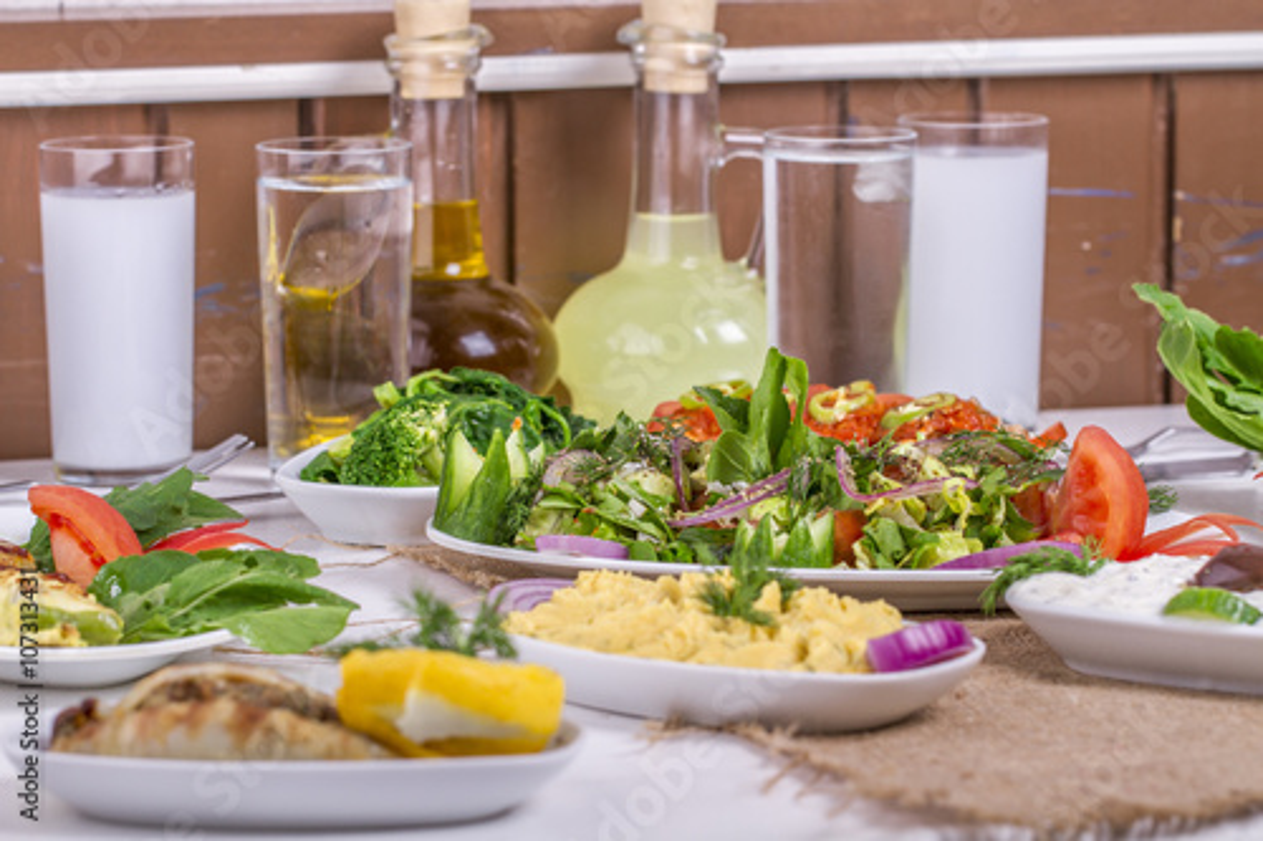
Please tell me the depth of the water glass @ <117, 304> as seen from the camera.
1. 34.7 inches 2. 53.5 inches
2
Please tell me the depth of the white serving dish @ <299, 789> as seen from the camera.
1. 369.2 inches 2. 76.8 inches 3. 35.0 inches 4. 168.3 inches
3
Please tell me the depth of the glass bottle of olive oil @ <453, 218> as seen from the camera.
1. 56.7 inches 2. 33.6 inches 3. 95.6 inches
1
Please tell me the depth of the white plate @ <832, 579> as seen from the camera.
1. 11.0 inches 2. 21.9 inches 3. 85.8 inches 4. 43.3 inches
4
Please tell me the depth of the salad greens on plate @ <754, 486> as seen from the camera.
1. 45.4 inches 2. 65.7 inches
1
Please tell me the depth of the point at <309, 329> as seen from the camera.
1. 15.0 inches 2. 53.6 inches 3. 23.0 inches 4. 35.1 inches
2
